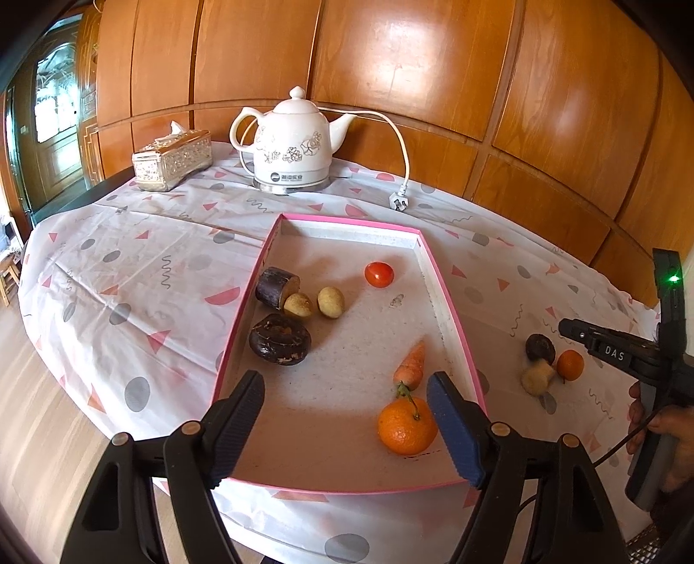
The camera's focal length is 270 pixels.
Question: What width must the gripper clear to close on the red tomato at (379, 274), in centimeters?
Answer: approximately 3.2 cm

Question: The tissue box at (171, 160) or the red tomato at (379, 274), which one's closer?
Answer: the red tomato

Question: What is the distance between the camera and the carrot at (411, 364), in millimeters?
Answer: approximately 200 mm

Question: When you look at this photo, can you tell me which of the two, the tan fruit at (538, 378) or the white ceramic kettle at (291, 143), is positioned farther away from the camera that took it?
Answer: the white ceramic kettle

